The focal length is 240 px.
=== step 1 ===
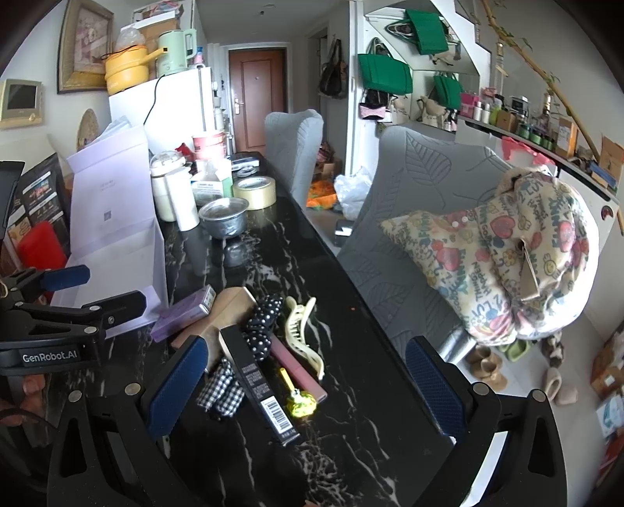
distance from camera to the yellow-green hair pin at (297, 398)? 18.4 centimeters
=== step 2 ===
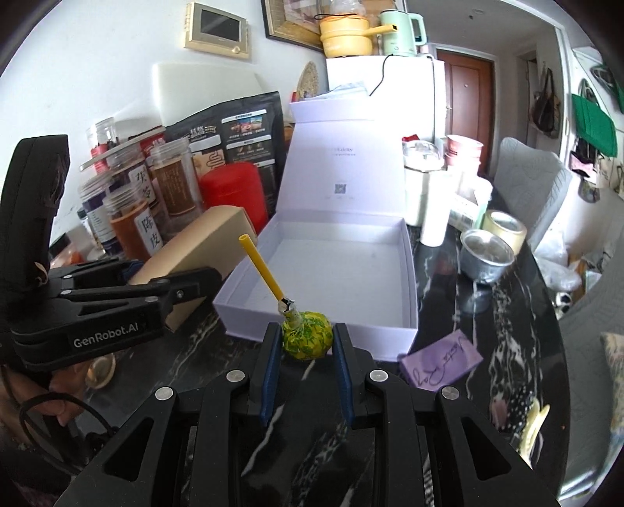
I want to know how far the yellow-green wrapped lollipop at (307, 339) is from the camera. 10.5 centimeters
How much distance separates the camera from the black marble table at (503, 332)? 23.1 centimeters
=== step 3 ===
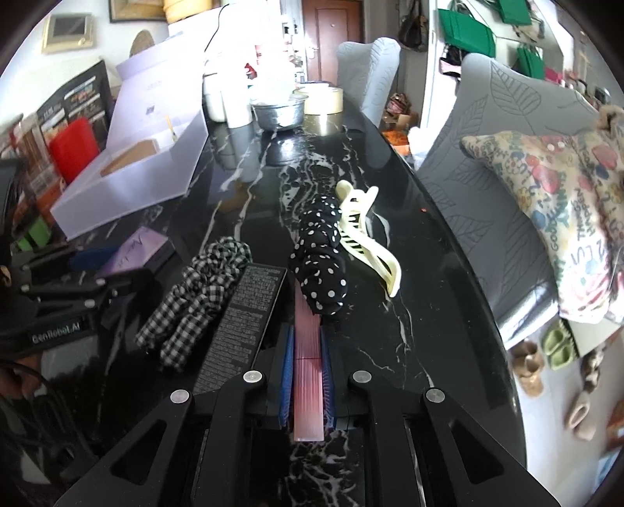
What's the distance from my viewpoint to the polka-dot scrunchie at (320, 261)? 12.0 centimeters
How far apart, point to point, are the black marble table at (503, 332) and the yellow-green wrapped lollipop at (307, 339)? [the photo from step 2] 29.5 centimeters
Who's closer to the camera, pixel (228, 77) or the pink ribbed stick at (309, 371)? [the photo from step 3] The pink ribbed stick at (309, 371)
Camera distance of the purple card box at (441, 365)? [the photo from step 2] 20.6 centimeters
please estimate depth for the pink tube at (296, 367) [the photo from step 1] 22.8 centimeters
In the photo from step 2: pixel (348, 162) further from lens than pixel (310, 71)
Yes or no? No
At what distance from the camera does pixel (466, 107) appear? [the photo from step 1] 102.9 centimeters
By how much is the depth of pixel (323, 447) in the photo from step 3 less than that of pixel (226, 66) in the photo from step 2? 36.1 centimeters
